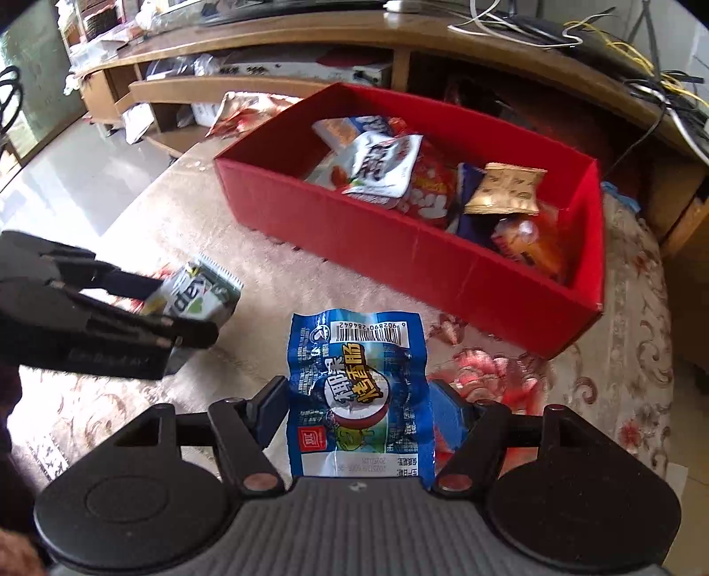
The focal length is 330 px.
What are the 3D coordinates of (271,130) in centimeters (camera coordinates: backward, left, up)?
(-25.4, 7.6, 15.6)

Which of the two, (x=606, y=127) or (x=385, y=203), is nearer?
(x=385, y=203)

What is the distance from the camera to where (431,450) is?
0.128 meters

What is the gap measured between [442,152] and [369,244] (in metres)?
0.173

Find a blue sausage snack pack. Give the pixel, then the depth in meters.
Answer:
[359, 390], 0.138 meters

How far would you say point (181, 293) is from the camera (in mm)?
202

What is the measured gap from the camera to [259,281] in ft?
0.791

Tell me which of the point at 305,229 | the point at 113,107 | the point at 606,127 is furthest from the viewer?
the point at 113,107

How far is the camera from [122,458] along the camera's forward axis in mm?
52

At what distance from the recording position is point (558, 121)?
1.051 ft

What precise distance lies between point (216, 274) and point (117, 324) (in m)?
0.101

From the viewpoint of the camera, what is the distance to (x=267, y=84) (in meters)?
0.375

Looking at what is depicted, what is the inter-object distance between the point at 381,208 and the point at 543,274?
0.113 meters

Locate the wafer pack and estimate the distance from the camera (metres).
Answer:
(195, 297), 0.200 metres

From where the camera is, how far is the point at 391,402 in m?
0.136

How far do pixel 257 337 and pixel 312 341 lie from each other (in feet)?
0.273

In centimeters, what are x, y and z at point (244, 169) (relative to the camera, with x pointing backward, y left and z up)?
(-20.9, 8.0, 9.7)

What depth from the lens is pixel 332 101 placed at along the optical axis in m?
0.302

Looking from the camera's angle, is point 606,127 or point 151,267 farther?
point 606,127
